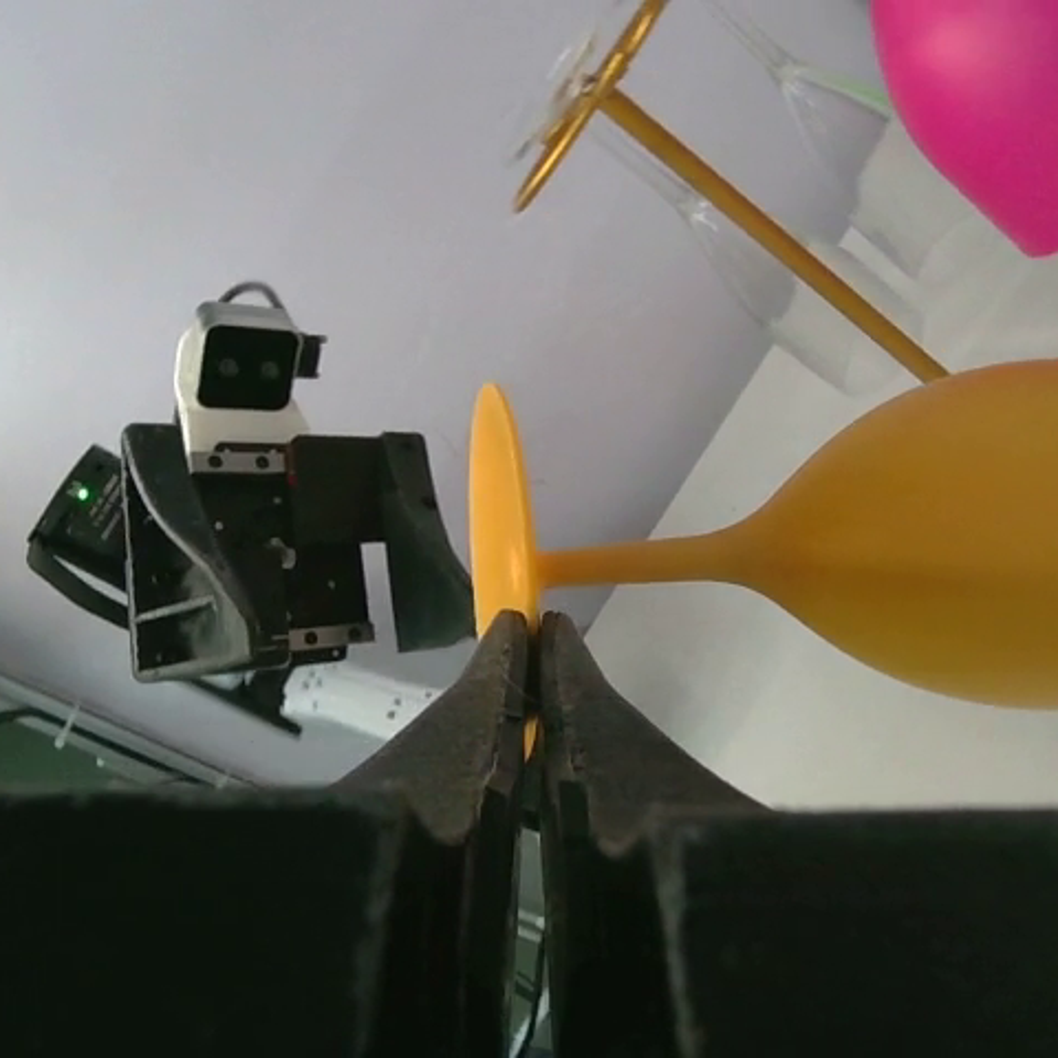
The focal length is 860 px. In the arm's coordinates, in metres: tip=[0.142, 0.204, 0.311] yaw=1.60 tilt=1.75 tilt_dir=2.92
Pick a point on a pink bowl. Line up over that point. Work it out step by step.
Pink bowl: at (1056, 109)
Where the gripper would land: right of the picture
Offset right in the picture ≈ 0.140 m, ignoring height (the point only appears left of the landing spot because of the viewpoint)
Offset up in the picture ≈ 0.161 m
Picture right, in the arm's axes = (cos(yaw), sin(yaw)) = (cos(1.60), sin(1.60)) = (-0.029, 1.000)
Picture up, in the arm's axes = (-sin(yaw), cos(yaw)) = (-1.000, -0.029)
Move = offset right * picture right + offset up * picture up = 0.140 * (-0.029, 1.000) + 0.161 * (-1.000, -0.029) = (-0.165, 0.135) m
Goal = tip + move = (0.142, 0.204) + (-0.165, 0.135) = (-0.023, 0.339) m
Length of the move = sqrt((-0.165)^2 + 0.135^2) = 0.213 m
Lined up to begin with (within 0.02 m)? 0.213 >= 0.02, so no
